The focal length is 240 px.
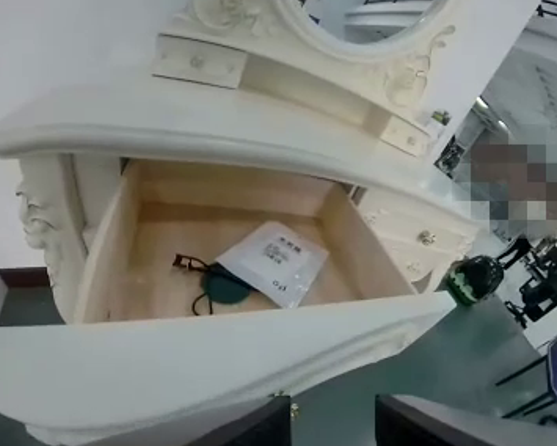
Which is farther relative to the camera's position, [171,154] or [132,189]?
[132,189]

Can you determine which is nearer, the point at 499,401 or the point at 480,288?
the point at 499,401

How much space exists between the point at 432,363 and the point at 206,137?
1.334m

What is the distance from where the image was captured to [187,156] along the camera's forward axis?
0.246 meters

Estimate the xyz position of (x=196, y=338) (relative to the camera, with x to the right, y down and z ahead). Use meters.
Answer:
(-0.048, 0.062, 0.123)

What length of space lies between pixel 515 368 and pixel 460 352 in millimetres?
670

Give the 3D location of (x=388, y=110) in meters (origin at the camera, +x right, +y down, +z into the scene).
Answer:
(0.260, -0.298, 0.557)

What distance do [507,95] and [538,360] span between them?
4581 mm

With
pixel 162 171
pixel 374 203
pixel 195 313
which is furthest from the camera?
pixel 374 203

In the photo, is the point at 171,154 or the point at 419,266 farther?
the point at 419,266

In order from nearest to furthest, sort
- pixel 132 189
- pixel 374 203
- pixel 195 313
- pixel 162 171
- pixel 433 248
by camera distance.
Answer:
pixel 195 313, pixel 132 189, pixel 162 171, pixel 374 203, pixel 433 248

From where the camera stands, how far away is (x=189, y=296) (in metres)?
0.239

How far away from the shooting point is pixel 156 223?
315mm

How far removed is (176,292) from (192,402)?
161 mm

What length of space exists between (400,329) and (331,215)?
249 millimetres

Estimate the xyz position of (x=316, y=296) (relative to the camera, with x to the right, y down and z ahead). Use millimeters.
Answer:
(45, 90, 282)

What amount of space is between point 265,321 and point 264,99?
0.477m

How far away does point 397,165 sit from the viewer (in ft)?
1.495

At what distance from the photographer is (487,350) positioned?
1.057m

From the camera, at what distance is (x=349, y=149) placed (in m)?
0.385

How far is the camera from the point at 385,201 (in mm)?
385

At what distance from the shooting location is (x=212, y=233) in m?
0.328

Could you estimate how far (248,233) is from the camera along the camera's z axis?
0.345 metres
